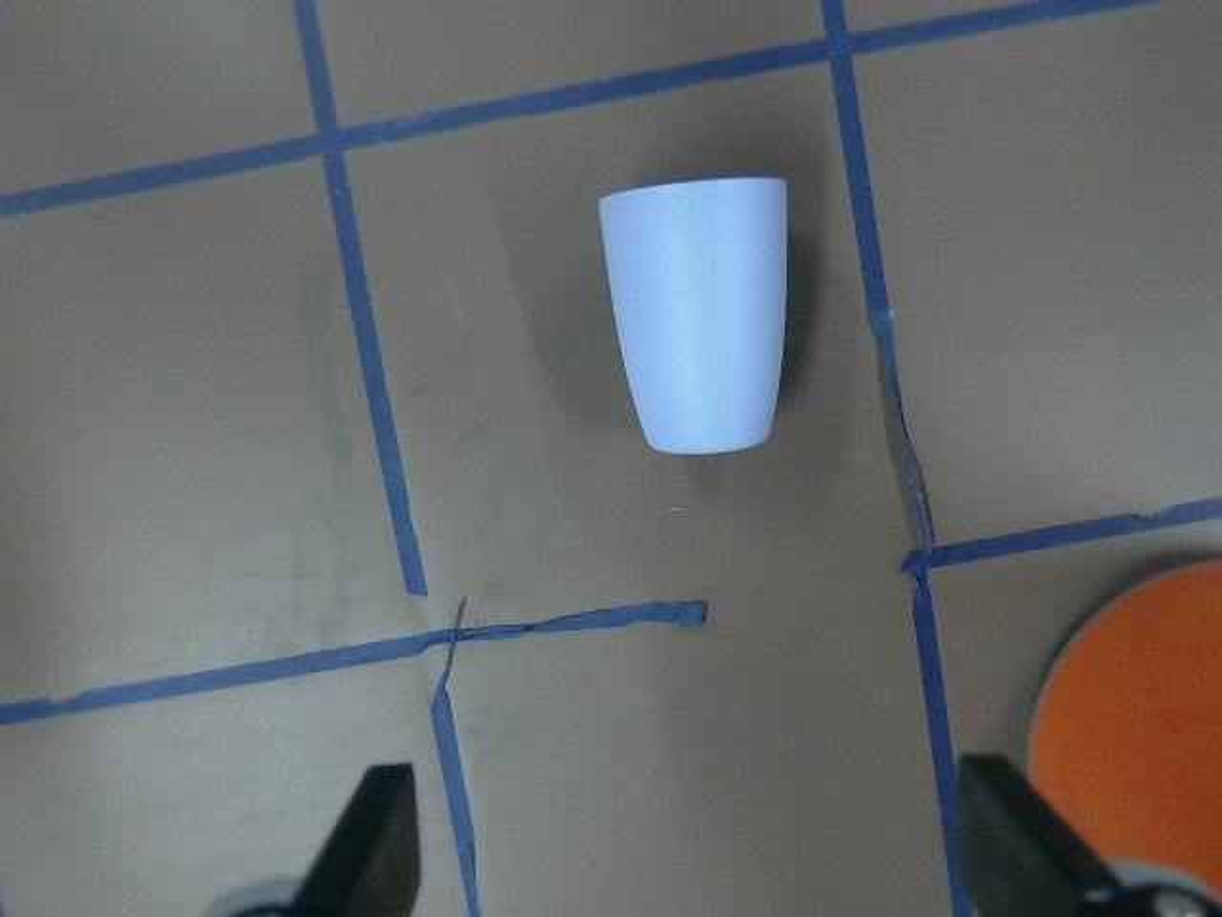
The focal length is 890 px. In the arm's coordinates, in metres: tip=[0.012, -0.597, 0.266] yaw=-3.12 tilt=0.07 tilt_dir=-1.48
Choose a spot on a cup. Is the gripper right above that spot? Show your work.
Cup: at (694, 249)
Where the gripper would land: (648, 563)
Error right in the picture ≈ 0.020 m
Error up in the picture ≈ 0.134 m
Picture right, in the arm's axes = (cos(yaw), sin(yaw)) = (cos(-3.12), sin(-3.12)) = (-1.000, -0.022)
Picture up, in the arm's axes = (-sin(yaw), cos(yaw)) = (0.022, -1.000)
Move = error right · picture right + error up · picture up = 0.020 · (-1.000, -0.022) + 0.134 · (0.022, -1.000) = (-0.017, -0.134) m
New position = tip + move = (0.012, -0.597) + (-0.017, -0.134) = (-0.005, -0.731) m
Distance to move = √((-0.017)² + (-0.134)²) = 0.135 m
Lined up (within 0.02 m)? 0.135 ≥ 0.02, so no
